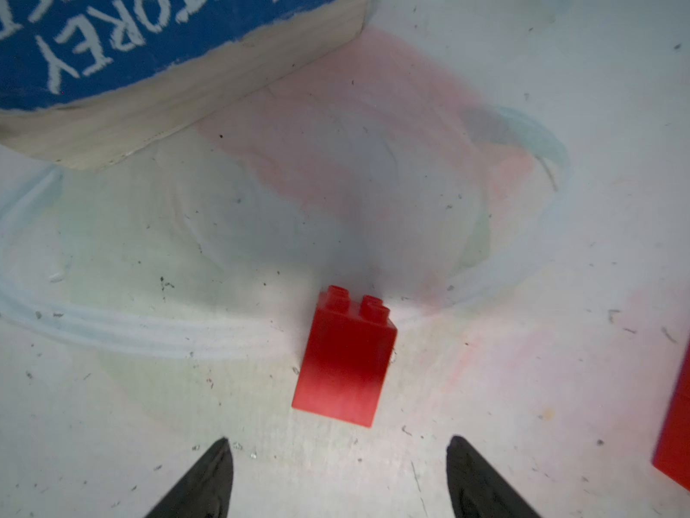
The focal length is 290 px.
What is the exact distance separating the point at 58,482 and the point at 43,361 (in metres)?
0.061

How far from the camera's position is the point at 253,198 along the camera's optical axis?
0.436 feet

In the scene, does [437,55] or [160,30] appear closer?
[160,30]

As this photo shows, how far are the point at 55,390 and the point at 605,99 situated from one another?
28.7 cm

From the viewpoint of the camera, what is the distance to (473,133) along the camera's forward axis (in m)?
0.134

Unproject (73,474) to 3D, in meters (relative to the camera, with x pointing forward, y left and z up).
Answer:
(0.140, 0.140, -0.103)

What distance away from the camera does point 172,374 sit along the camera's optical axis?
13.8 cm

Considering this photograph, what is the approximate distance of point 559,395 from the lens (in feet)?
0.474

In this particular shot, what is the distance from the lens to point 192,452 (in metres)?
0.141

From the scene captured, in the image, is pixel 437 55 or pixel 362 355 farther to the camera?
pixel 437 55

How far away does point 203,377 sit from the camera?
0.453 feet

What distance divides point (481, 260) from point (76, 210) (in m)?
0.188

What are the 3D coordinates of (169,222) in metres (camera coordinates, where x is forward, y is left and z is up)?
(0.132, 0.080, 0.015)

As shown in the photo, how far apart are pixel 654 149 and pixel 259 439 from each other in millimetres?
225

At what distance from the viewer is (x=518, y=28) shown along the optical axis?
0.431 ft

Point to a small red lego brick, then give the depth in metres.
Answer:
[344,362], 0.108 metres

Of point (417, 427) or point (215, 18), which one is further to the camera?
point (417, 427)

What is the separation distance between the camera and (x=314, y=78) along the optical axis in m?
0.130
